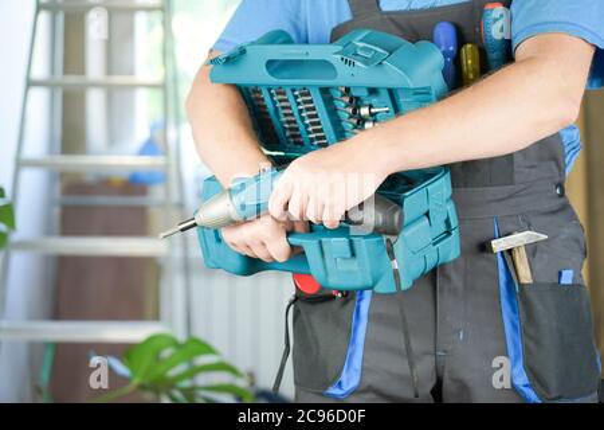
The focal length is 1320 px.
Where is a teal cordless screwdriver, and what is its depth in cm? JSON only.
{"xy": [259, 196], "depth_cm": 151.1}
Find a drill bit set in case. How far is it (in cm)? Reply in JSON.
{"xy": [333, 116], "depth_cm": 158.5}
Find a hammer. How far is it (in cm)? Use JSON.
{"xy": [518, 251], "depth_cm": 162.7}
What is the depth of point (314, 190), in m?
1.450
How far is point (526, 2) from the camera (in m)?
1.546
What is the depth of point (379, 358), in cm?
166.1
